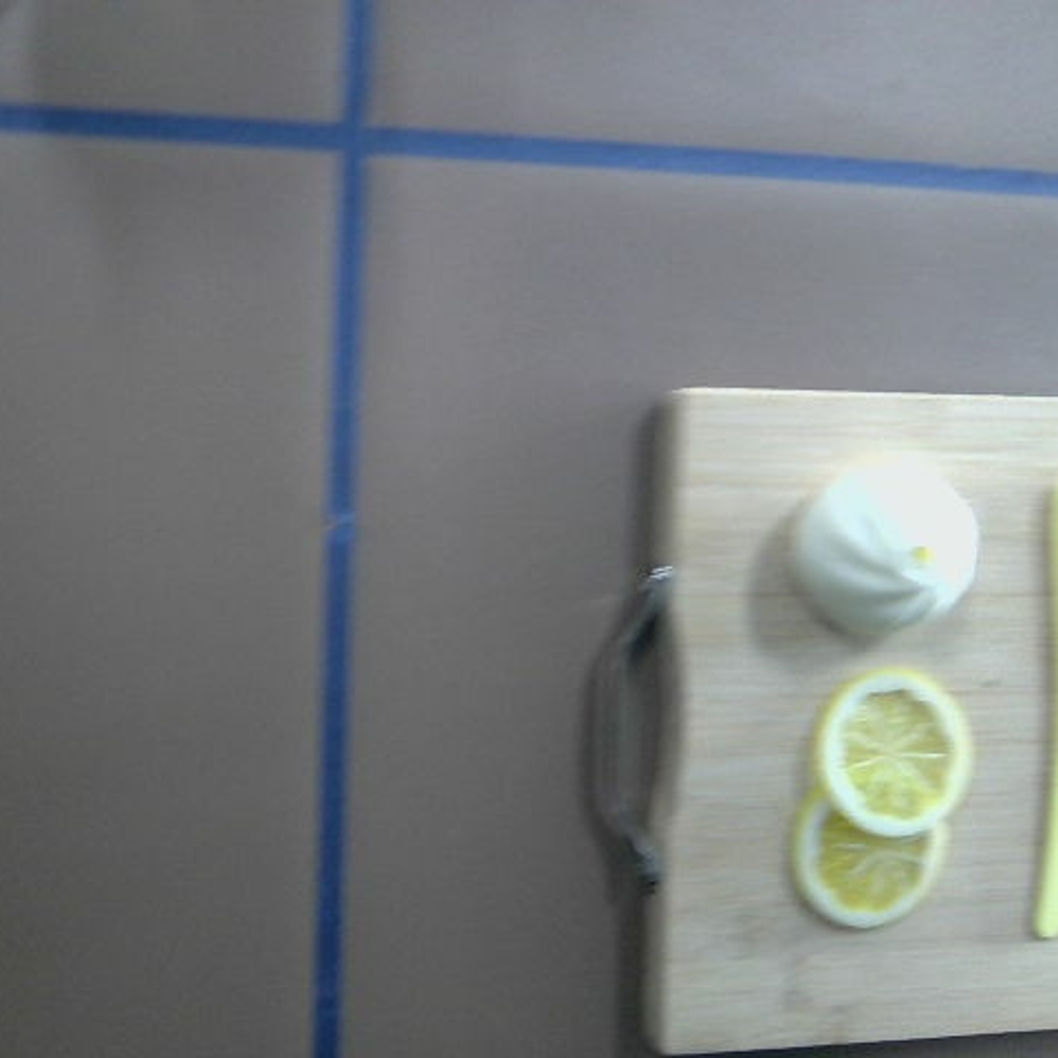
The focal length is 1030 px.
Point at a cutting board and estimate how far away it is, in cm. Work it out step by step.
Position in the image: (748, 970)
Edge pixels: (664, 721), (1045, 721)
Span in the image = 1045 - 664 = 381 px
True span ≈ 14.6 cm
Depth = focal length × true span / span in the image = 1030 × 14.6 / 381 = 39.5 cm
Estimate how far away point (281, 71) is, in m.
0.36
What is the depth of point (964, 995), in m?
0.38
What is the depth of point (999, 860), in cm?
37.9
